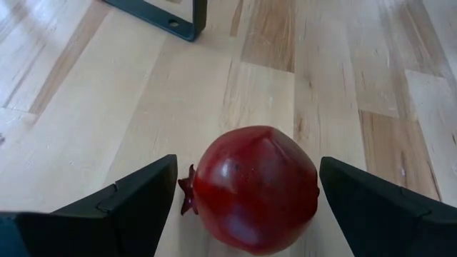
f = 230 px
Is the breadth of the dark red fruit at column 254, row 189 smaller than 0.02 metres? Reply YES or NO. NO
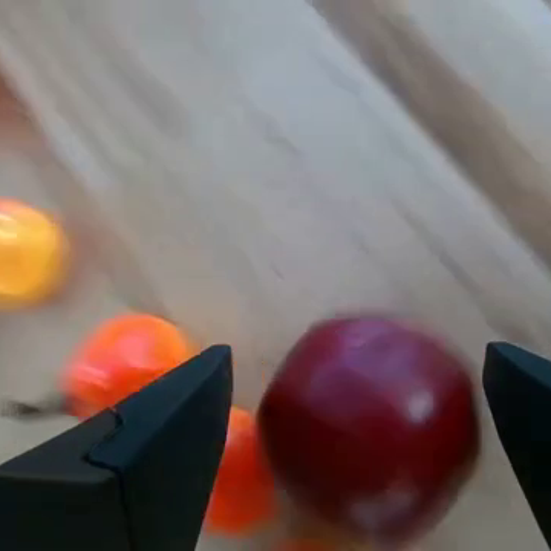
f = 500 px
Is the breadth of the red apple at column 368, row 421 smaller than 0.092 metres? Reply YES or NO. YES
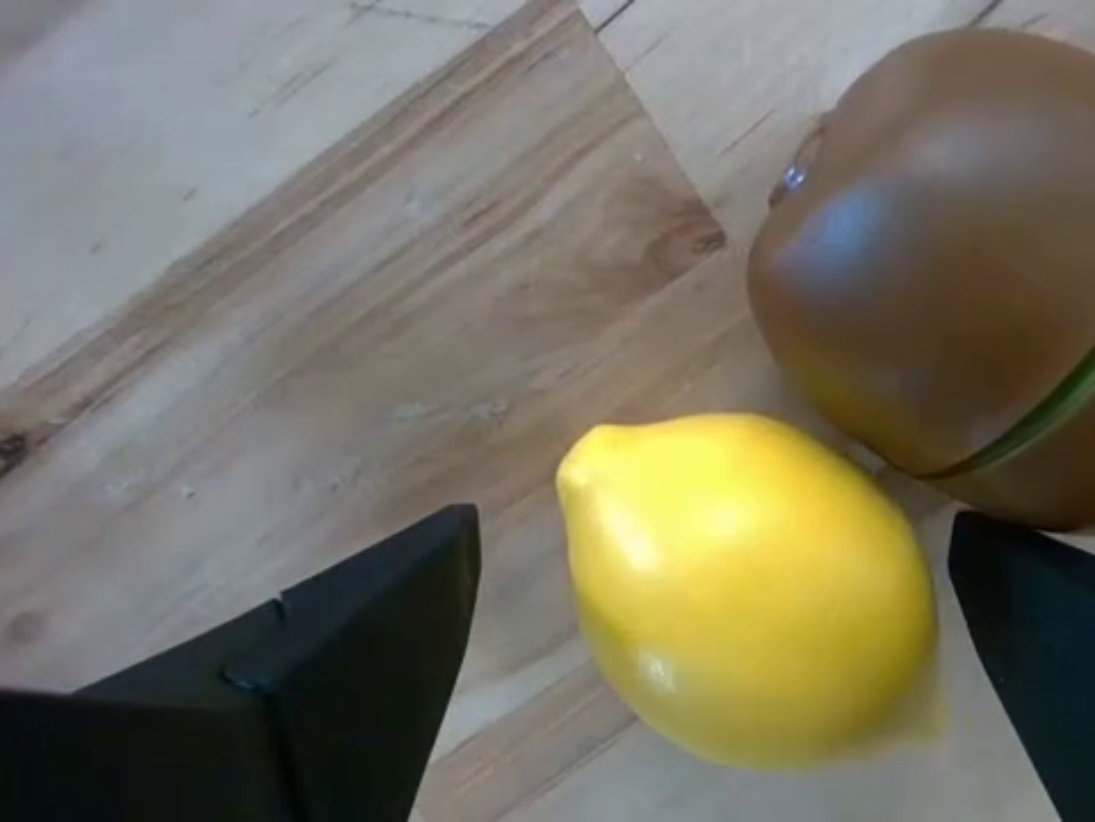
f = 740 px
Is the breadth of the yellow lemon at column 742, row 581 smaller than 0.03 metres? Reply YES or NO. NO
